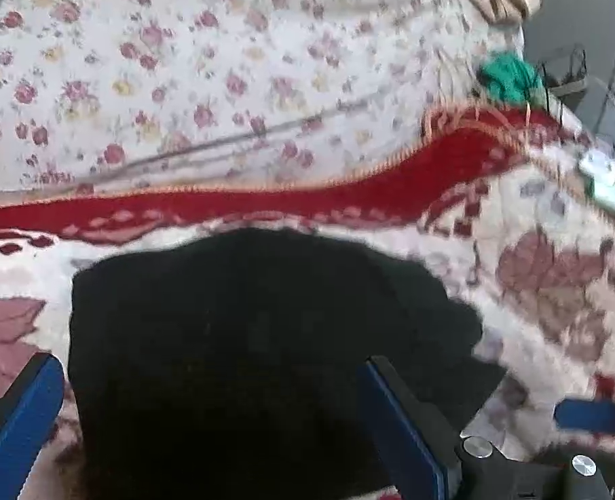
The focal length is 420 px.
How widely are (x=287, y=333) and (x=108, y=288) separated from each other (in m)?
0.10

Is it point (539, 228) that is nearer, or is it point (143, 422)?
point (143, 422)

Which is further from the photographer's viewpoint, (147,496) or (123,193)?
(123,193)

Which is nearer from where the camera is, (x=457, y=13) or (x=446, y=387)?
(x=446, y=387)

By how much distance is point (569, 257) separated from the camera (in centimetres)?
39.7

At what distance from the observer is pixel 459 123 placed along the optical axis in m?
0.58

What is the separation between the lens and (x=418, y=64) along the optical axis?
2.010 ft

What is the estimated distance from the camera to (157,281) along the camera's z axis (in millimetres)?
203

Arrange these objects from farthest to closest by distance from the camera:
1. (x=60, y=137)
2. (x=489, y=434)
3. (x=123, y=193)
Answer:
(x=123, y=193) > (x=60, y=137) > (x=489, y=434)

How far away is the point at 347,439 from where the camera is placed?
17.5 centimetres

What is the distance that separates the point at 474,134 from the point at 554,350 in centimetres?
32.8

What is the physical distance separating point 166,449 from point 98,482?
35 millimetres

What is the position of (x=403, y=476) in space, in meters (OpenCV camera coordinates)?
(0.024, 0.050, 0.083)

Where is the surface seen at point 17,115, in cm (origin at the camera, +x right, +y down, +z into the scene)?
(-32.0, -15.8, 37.2)

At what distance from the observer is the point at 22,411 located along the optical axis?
71 mm

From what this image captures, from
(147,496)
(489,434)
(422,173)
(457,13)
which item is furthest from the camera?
(457,13)

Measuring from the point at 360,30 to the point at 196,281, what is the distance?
1.804 ft

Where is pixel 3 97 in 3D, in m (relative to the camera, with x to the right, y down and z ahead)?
(-0.338, -0.182, 0.362)

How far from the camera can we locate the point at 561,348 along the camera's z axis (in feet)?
1.15

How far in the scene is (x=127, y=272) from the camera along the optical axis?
0.21 m

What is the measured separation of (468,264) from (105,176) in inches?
16.73

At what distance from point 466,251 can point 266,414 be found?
37.9cm

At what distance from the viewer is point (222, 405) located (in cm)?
16.6
